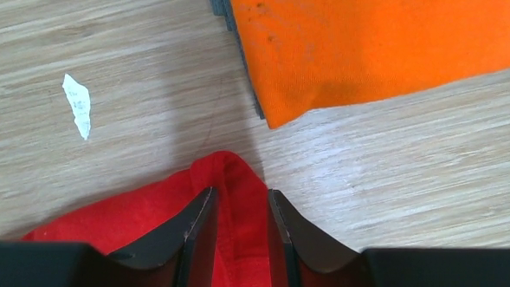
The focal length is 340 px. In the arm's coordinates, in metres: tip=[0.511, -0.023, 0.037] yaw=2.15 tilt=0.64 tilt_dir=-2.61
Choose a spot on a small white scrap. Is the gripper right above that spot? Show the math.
Small white scrap: at (76, 93)
Spot straight below the gripper: (239, 189)
Gap right in the image ≈ -0.073 m
Gap up in the image ≈ 0.043 m
Image right, in the arm's axes = (cos(yaw), sin(yaw)) = (cos(2.15), sin(2.15)) = (-0.547, 0.837)
Image up, in the arm's axes = (-sin(yaw), cos(yaw)) = (-0.837, -0.547)
Move = gap right × image right + gap up × image up = -0.073 × (-0.547, 0.837) + 0.043 × (-0.837, -0.547) = (0.004, -0.085) m
New position = tip + move = (0.511, -0.023) + (0.004, -0.085) = (0.515, -0.108) m
Distance to move = √(0.004² + (-0.085)²) = 0.085 m
Lined up (within 0.02 m)? 0.085 ≥ 0.02, so no
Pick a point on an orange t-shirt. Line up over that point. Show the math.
Orange t-shirt: at (342, 26)
Spot straight below the gripper: (239, 189)
Gap right in the image ≈ 0.035 m
Gap up in the image ≈ 0.069 m
Image right, in the arm's axes = (cos(yaw), sin(yaw)) = (cos(2.15), sin(2.15)) = (-0.547, 0.837)
Image up, in the arm's axes = (-sin(yaw), cos(yaw)) = (-0.837, -0.547)
Move = gap right × image right + gap up × image up = 0.035 × (-0.547, 0.837) + 0.069 × (-0.837, -0.547) = (-0.077, -0.008) m
New position = tip + move = (0.511, -0.023) + (-0.077, -0.008) = (0.434, -0.031) m
Distance to move = √((-0.077)² + (-0.008)²) = 0.077 m
Lined up before moving (within 0.02 m)? 0.077 ≥ 0.02, so no
